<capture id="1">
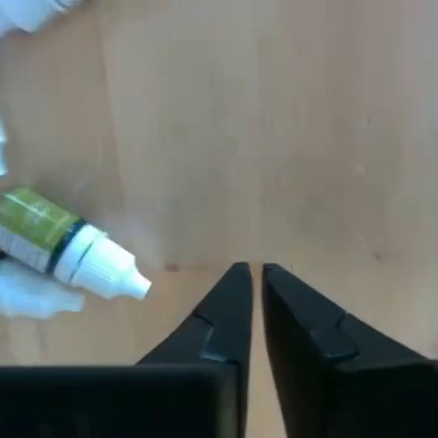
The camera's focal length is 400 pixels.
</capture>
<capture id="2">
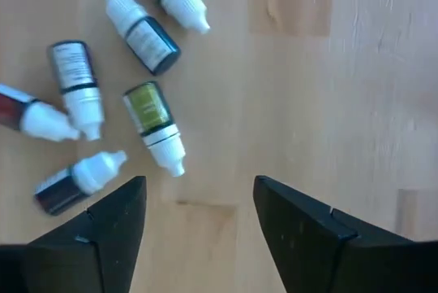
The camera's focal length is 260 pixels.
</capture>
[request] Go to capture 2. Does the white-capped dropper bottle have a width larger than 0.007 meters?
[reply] yes
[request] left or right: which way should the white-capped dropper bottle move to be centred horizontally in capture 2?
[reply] right
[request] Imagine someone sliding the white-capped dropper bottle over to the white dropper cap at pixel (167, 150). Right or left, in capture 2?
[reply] right
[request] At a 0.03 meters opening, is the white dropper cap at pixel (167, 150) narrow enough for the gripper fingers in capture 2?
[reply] yes
